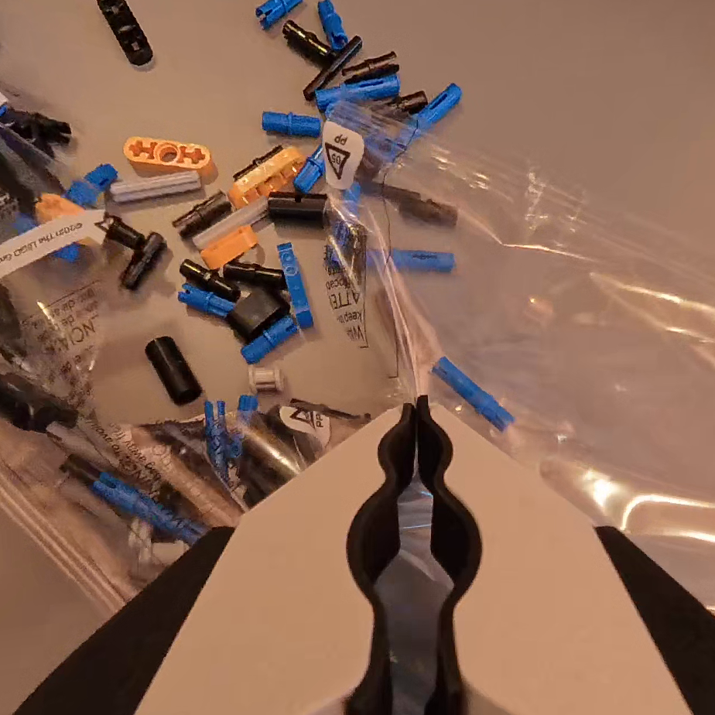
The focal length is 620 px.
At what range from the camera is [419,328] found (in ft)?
0.548

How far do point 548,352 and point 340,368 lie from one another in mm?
55

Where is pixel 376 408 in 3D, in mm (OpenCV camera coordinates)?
(6, 15, 161)

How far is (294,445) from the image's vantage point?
157 mm

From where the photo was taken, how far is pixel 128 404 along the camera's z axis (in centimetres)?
16.5

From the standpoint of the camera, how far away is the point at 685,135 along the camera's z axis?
187mm

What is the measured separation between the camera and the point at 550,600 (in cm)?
7.5

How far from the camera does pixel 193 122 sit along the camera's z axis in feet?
0.646

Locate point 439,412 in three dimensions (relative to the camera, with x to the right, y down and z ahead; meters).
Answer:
(0.017, 0.012, 0.125)

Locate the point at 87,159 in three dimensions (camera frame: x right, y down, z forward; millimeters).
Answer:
(-73, -51, 194)

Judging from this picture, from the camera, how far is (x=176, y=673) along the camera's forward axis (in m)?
0.068

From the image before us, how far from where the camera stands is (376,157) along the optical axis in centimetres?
18.6

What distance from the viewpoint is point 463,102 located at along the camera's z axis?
19.5 cm
